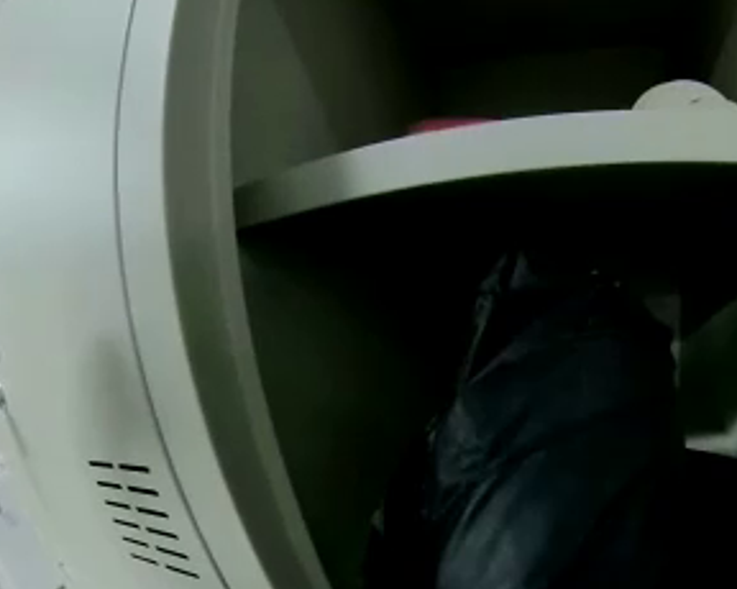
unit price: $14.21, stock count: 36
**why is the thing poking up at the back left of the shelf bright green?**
it's not green, it's a reddish pink.

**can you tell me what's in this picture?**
it's a tilted, dim view into an open pale locker or cabinet, with a shelf across it and a dark, shiny fabric item underneath.

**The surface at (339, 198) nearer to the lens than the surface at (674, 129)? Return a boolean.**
False

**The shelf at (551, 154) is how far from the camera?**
About 13.0 centimetres

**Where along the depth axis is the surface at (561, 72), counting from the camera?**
About 44.1 centimetres

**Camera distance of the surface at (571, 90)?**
About 43.4 centimetres

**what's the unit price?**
$14.21

